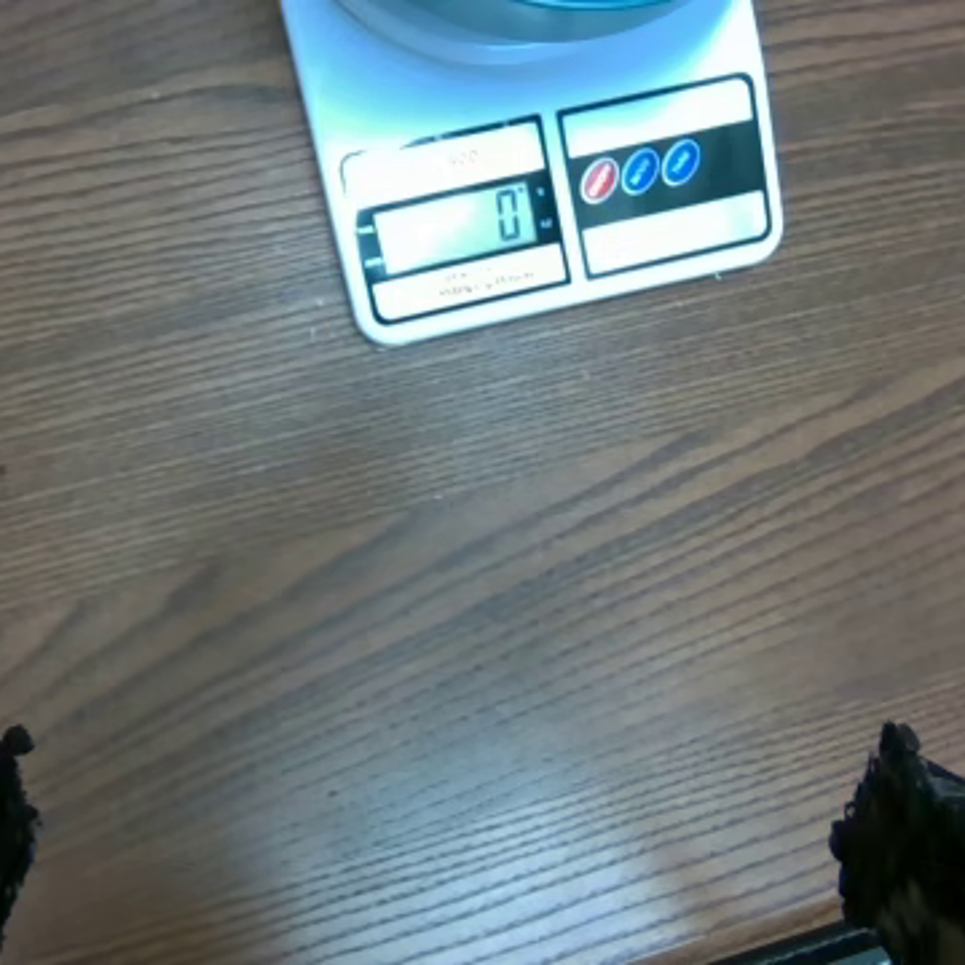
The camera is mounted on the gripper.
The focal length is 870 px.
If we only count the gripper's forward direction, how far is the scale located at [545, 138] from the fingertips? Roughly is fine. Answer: 24 centimetres
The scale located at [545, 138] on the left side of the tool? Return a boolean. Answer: false
